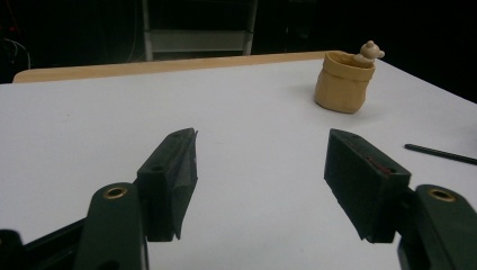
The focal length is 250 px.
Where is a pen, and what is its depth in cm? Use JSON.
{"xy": [432, 152], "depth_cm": 33.8}
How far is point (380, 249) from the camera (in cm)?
21.5
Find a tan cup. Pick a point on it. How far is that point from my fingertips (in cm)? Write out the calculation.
Where the fingertips would meet: pixel (259, 151), depth ≈ 11.4 cm
Tan cup: pixel (344, 75), depth ≈ 36.2 cm
Ahead = object depth − fingertip depth = 36.2 − 11.4 = 24.8 cm
Right of the fingertips ≈ 14.8 cm
Down from the fingertips ≈ -9.5 cm
Distance = √(ahead² + right² + down²) = √(24.8² + 14.8² + (-9.5)²) = 30.4 cm
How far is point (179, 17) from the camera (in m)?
1.586
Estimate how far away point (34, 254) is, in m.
0.057
